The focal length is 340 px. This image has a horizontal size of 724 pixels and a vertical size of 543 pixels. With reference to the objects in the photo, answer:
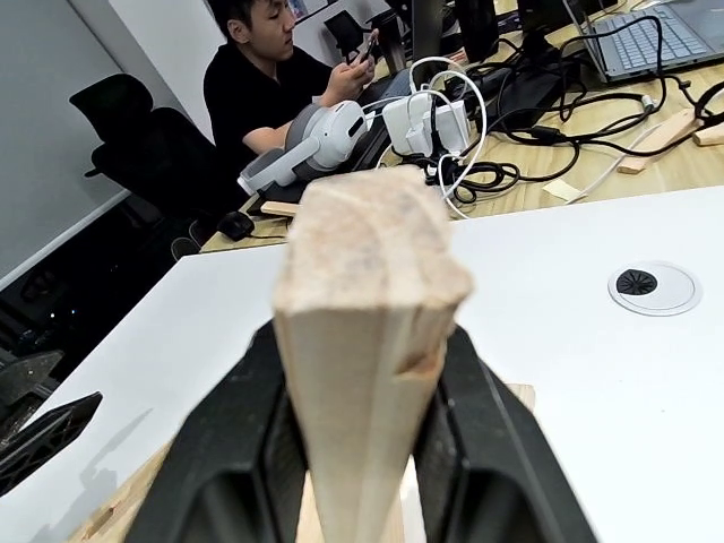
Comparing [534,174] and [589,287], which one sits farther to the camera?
[534,174]

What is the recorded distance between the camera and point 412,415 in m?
0.064

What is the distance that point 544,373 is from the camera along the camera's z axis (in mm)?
254

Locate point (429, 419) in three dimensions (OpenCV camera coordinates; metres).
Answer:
(0.013, 0.024, 0.064)

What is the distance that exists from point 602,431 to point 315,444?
225 mm

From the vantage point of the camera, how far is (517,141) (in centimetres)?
51.2

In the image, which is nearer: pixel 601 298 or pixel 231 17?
pixel 601 298

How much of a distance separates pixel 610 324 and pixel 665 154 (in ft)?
0.835

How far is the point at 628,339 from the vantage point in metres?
0.246

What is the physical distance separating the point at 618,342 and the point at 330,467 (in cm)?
26.1

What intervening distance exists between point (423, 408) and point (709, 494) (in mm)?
220

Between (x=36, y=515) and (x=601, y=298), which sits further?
(x=36, y=515)

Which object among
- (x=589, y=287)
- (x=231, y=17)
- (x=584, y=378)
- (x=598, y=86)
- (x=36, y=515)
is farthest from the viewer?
(x=231, y=17)

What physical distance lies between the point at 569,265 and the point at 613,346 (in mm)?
91

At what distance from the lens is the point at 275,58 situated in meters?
0.988

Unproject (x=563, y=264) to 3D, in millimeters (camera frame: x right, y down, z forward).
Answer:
(185, -25, 315)

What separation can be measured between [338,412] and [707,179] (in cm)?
44.8

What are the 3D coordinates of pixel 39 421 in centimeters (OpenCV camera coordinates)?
(-20.7, 8.4, 21.7)

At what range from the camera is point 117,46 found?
126.0 cm

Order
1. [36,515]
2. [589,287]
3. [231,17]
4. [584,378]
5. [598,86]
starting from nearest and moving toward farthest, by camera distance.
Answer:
[584,378], [589,287], [36,515], [598,86], [231,17]

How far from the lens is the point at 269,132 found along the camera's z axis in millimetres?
963

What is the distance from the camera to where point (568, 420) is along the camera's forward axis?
0.226 meters

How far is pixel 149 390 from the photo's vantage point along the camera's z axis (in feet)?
1.430
